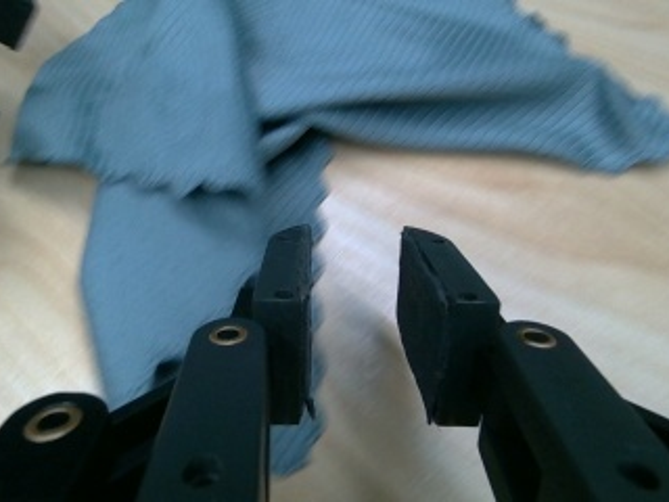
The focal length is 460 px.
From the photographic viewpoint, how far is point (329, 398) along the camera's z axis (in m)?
0.109

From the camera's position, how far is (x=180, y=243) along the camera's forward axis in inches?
4.29

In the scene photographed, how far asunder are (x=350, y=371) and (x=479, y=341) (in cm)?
4.6

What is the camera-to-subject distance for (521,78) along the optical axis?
0.136m

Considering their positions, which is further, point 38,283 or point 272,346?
point 38,283

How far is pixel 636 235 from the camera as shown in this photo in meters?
0.132

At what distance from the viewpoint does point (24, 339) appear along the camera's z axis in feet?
0.379

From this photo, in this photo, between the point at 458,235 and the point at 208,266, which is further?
the point at 458,235

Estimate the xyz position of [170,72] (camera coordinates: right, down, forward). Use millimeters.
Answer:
(-51, -56, 139)

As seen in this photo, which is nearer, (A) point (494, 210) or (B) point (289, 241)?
(B) point (289, 241)

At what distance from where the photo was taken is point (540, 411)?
0.056 meters

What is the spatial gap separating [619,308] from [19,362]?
6.16 inches

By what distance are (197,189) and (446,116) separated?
0.255ft

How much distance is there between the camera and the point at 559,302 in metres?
0.122

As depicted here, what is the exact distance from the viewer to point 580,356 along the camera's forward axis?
2.60 inches

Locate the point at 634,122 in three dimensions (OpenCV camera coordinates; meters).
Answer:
(0.097, -0.042, 0.149)

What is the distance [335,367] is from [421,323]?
3.6 centimetres

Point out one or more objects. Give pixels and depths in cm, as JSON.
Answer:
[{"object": "cloth", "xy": [180, 252], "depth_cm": 10.8}]
